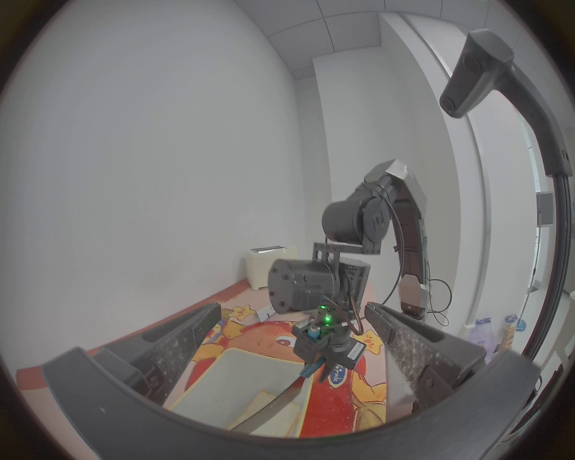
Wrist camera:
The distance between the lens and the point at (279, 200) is 108.4 cm.
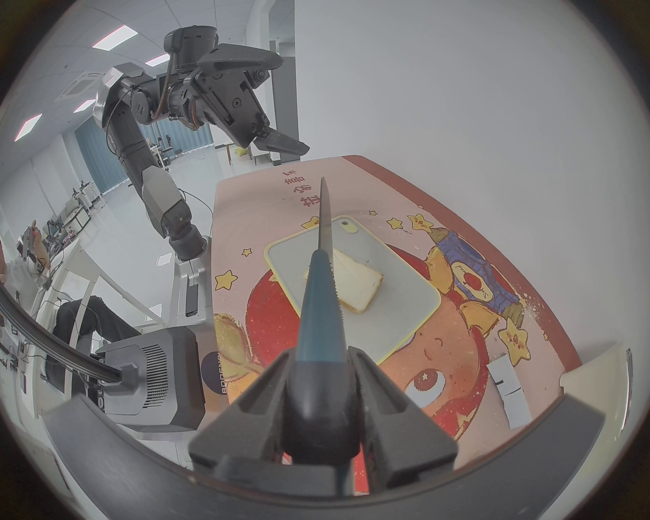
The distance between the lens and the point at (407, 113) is 40.9 cm.
